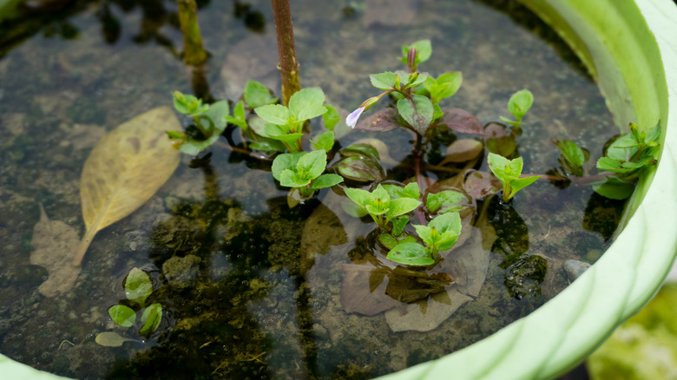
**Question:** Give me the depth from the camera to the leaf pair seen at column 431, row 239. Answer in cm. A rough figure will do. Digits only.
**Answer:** 23

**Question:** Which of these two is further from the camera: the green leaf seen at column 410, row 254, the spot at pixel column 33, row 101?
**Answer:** spot at pixel column 33, row 101

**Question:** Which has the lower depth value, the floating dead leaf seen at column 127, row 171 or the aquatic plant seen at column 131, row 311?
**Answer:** aquatic plant

